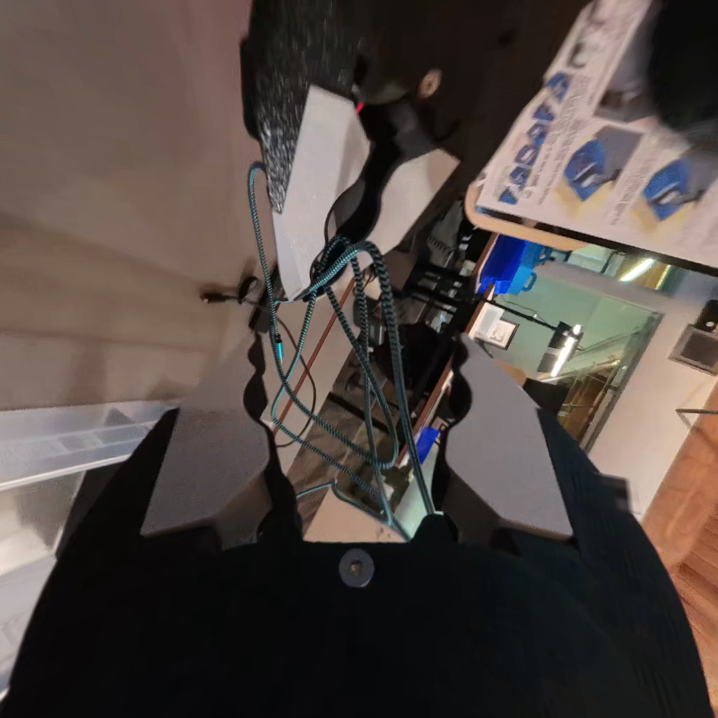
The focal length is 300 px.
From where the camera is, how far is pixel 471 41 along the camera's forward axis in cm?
8.3

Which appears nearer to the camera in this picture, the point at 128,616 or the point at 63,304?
the point at 128,616

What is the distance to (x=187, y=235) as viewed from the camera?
30.0 cm

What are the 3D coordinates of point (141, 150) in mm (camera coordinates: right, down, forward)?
(-173, -167, 241)

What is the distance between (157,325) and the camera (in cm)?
31.5

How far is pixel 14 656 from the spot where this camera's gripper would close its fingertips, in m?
0.45

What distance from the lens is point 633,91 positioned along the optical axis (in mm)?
415

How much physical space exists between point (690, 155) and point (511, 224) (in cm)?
23.4

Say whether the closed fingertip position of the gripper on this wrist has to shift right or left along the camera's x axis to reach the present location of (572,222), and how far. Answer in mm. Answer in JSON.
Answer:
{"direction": "right", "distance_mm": 359}

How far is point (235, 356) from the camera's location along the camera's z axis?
113mm

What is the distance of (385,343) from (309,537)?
11.418 ft

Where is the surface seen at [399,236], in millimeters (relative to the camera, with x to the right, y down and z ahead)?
(19, -58, 142)

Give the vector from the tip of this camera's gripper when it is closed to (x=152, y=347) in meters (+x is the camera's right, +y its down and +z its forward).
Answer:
(-0.221, 0.001, 0.169)

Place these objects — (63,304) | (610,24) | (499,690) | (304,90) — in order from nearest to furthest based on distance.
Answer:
(499,690) < (304,90) < (63,304) < (610,24)

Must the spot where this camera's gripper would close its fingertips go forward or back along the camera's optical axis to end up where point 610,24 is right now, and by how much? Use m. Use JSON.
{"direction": "forward", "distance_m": 0.238}

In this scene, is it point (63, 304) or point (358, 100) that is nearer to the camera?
point (358, 100)

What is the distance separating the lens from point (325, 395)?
779 millimetres

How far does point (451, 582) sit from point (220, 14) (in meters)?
0.39

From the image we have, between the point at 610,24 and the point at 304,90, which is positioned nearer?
the point at 304,90

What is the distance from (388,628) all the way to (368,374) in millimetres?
124

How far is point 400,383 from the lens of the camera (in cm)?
14.2

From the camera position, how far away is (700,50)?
0.07 m

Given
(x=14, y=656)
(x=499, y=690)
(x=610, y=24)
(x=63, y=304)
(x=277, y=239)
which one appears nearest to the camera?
(x=499, y=690)

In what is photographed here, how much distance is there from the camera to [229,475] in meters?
0.07

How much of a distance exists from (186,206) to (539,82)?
0.30 meters

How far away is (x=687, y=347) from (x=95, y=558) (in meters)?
4.62

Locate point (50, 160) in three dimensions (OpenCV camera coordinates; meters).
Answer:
(-0.207, -0.133, 0.202)
